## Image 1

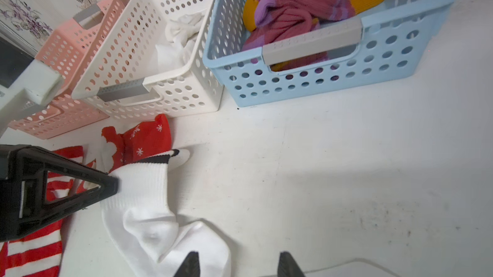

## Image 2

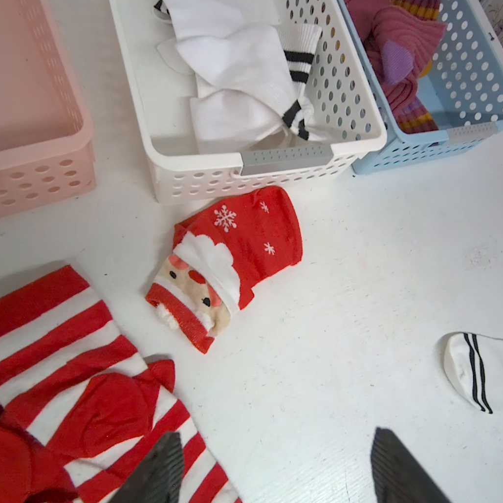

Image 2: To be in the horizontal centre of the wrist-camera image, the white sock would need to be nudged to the left.
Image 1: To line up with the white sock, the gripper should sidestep left.
